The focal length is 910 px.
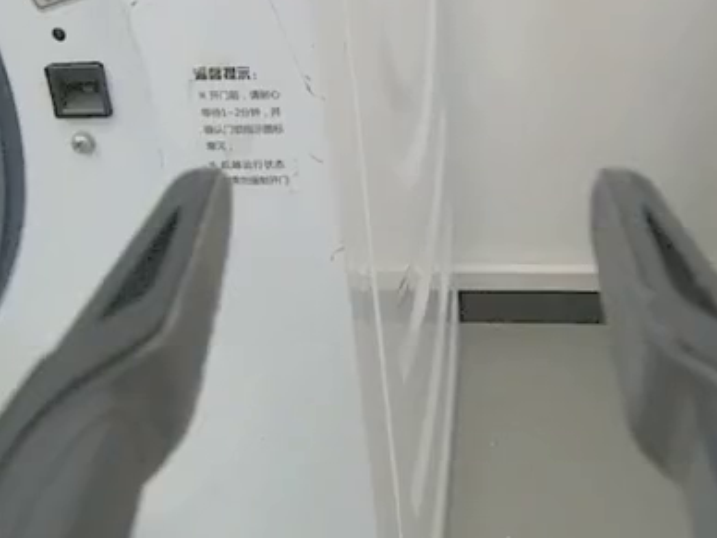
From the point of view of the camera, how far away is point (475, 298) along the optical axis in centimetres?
98.4

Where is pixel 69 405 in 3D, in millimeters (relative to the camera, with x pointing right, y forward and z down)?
(-25, 81, 11)

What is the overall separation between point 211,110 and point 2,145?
103 mm

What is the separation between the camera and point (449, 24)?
0.814 m

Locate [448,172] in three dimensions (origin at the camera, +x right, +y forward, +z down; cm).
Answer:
(8.4, 86.1, -9.1)

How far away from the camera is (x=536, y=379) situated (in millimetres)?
916

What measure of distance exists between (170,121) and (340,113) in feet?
0.200

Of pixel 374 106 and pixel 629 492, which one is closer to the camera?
pixel 374 106

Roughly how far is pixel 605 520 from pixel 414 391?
30.5 centimetres

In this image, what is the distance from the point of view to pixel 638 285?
9.3cm

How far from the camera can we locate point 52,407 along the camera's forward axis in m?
0.081

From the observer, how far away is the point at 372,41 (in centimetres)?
40.0

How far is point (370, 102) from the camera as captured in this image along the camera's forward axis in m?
0.399

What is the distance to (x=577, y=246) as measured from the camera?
920 millimetres

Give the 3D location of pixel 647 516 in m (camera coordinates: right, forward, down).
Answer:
(0.236, 0.765, 0.201)

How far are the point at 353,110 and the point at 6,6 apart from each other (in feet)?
0.446

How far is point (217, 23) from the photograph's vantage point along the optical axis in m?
0.301

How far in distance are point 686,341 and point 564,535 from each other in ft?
2.356

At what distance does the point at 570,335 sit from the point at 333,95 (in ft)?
2.307
